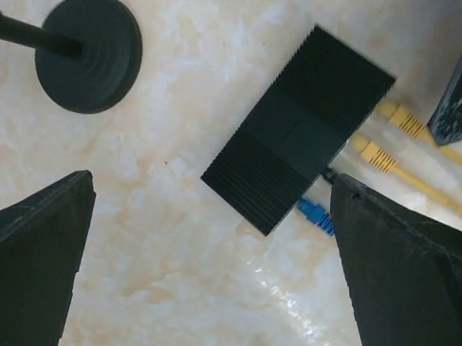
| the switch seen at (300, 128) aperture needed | 65mm |
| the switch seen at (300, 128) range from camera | 282mm |
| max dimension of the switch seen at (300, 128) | 137mm |
